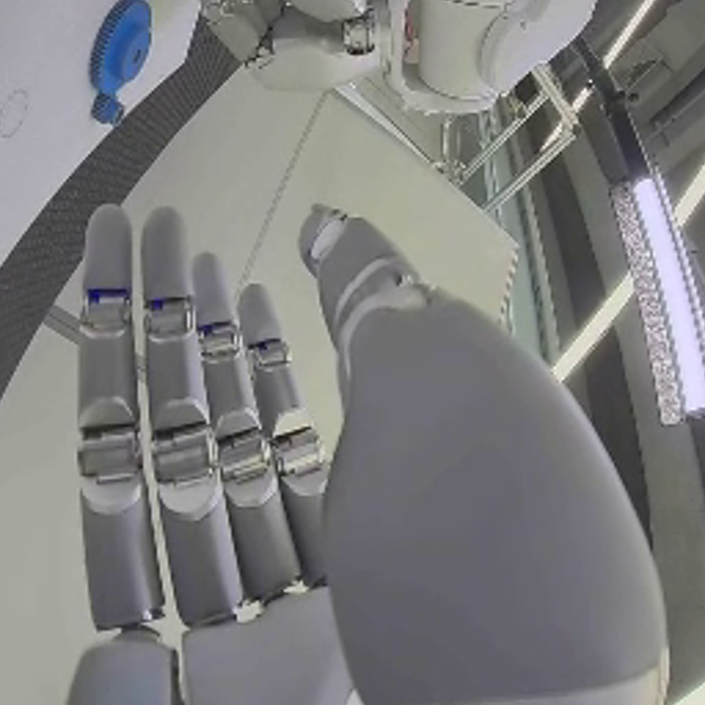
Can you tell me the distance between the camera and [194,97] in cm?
48.6

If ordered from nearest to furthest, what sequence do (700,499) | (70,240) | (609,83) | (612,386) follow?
(70,240) < (609,83) < (700,499) < (612,386)

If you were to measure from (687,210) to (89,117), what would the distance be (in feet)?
6.825

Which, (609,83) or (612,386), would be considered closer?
(609,83)

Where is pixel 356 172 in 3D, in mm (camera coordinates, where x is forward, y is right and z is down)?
(1405, 12, -571)

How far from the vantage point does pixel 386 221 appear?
1438 mm

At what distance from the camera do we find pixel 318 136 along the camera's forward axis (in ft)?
4.416

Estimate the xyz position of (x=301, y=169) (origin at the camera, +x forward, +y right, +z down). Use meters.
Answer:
(1.353, -0.199, -0.560)

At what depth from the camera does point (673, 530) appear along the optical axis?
1589 millimetres

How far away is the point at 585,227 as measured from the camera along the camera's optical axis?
8.534 feet

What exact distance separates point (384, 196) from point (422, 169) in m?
0.186

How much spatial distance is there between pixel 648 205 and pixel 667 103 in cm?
381.2

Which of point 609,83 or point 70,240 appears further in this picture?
point 609,83

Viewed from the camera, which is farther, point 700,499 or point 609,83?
point 700,499

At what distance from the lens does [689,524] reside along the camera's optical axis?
1.501 meters

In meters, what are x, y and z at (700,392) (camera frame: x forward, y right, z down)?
(0.442, 0.570, 0.049)

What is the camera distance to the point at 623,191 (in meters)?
0.564

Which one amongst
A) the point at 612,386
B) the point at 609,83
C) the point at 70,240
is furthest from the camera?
the point at 612,386

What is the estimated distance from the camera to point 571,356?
5.357ft

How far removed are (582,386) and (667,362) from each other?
1.873m

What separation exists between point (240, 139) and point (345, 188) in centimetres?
42.8

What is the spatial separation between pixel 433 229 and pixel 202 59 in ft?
3.919

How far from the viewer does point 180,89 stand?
1.343 ft
